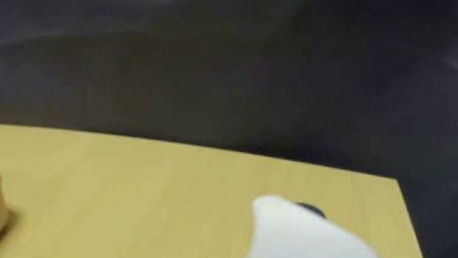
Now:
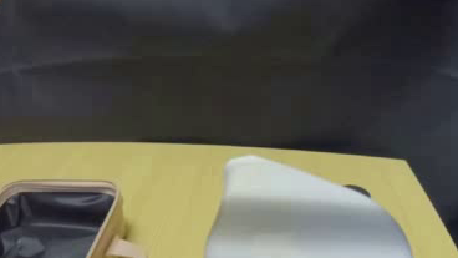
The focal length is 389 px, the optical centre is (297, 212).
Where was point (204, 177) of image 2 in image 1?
[134, 173]
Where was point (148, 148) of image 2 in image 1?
[86, 139]
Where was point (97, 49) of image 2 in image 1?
[49, 27]
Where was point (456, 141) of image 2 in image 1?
out of view
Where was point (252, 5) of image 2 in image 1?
out of view
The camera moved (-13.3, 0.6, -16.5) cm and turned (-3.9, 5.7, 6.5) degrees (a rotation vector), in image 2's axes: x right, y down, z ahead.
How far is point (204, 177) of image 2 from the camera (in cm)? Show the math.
In image 1: (134, 173)
Lens distortion: too large to triangulate
Depth by eye ≈ 61.3 cm
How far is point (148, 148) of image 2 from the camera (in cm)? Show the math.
In image 1: (86, 139)
Lens distortion: too large to triangulate
Depth by eye ≈ 67.2 cm
